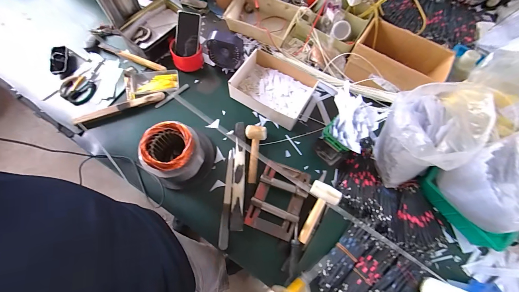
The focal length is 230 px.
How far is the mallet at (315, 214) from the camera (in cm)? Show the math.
Endpoints: (330, 185), (299, 241)
Actual size ~ 17.9 cm
Apparent size = sqrt((330 - 299)**2 + (241 - 185)**2) = 64 px
Distance from the camera = focal length * actual size / apparent size = 230 * 17.9 / 64 = 64.3 cm
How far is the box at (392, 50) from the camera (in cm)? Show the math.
Endpoints: (355, 43), (444, 81)
Actual size ~ 32.7 cm
Apparent size = sqrt((444 - 355)**2 + (81 - 43)**2) = 97 px
Distance from the camera = focal length * actual size / apparent size = 230 * 32.7 / 97 = 77.5 cm
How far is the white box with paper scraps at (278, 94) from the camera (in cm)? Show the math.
Endpoints: (239, 67), (308, 106)
Actual size ~ 26.4 cm
Apparent size = sqrt((308 - 239)**2 + (106 - 67)**2) = 79 px
Distance from the camera = focal length * actual size / apparent size = 230 * 26.4 / 79 = 76.9 cm
